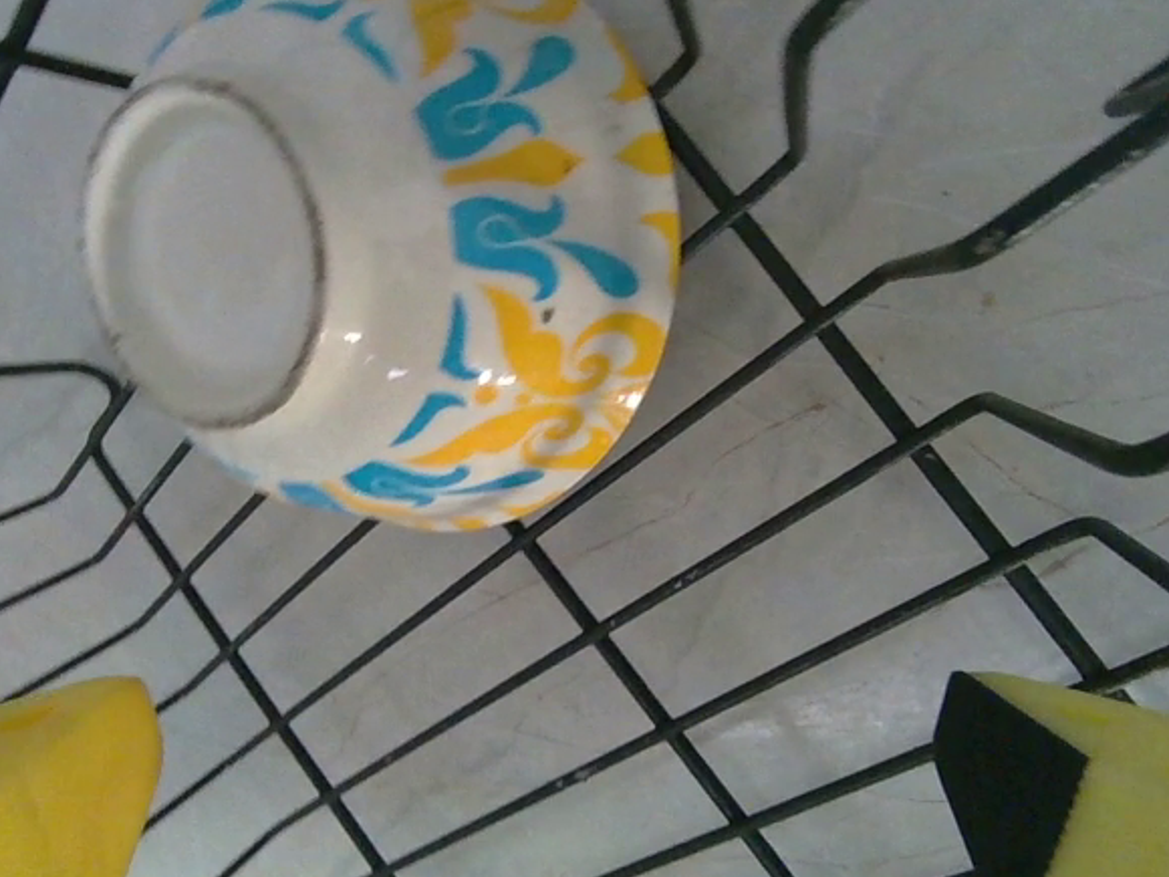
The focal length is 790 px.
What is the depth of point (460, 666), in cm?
22.2
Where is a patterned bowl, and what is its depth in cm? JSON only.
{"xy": [381, 236], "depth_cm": 11.1}
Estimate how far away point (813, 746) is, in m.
0.182
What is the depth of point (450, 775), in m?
0.233
